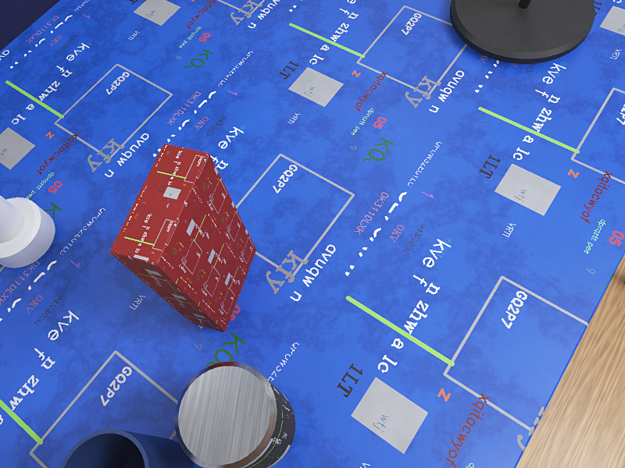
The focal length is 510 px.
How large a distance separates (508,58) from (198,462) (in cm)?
53.5

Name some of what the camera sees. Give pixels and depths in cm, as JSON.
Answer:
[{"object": "can", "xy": [233, 419], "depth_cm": 35.3}, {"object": "box", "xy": [187, 238], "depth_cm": 36.9}]

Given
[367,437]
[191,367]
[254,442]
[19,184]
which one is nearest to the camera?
[254,442]

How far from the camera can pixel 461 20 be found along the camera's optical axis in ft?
2.021

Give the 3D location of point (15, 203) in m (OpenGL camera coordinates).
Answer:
(-0.319, 0.032, -0.543)

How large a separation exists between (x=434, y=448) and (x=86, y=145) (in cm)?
51.1

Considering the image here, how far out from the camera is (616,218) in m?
0.506

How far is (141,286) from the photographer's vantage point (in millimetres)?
525

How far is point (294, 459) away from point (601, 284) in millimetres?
327

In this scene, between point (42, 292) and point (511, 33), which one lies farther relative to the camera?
point (511, 33)

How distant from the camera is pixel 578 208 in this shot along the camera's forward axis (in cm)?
51.4

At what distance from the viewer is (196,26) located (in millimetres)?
683

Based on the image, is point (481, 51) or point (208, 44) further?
point (208, 44)

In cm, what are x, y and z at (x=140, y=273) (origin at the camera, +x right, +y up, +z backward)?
(-12.7, -2.9, -37.2)

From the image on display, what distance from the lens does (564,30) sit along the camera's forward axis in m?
0.593

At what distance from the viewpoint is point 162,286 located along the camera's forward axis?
39.1 cm

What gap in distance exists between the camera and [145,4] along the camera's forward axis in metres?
0.712

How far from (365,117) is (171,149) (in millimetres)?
282
